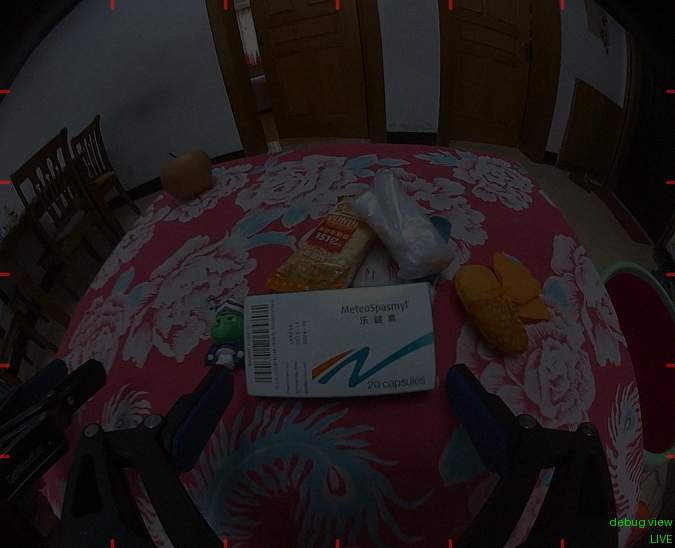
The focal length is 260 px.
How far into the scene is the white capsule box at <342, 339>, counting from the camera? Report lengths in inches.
4.4
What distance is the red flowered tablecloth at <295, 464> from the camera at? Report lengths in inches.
4.1
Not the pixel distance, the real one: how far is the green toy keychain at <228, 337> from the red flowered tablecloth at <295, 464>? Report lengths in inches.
3.0
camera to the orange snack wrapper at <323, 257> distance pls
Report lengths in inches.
6.2
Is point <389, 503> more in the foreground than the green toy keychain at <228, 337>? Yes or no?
Yes
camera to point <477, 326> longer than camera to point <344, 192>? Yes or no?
No
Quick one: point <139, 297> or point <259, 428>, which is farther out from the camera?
point <139, 297>
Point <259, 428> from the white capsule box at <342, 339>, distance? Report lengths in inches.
2.6
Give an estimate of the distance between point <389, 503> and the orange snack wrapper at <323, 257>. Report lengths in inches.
5.5
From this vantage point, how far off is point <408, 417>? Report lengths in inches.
4.5
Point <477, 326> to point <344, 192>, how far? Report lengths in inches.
6.7
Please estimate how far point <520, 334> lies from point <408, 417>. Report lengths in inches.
2.9
